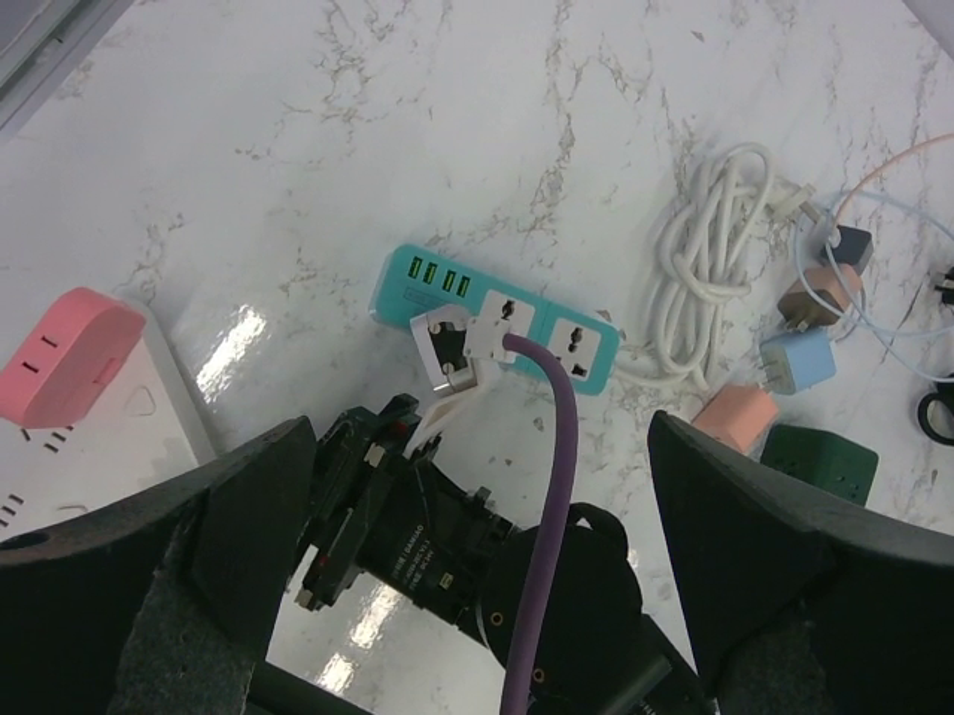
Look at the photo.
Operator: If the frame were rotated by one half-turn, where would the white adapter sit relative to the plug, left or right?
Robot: left
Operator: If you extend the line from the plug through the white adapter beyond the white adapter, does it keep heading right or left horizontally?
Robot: right
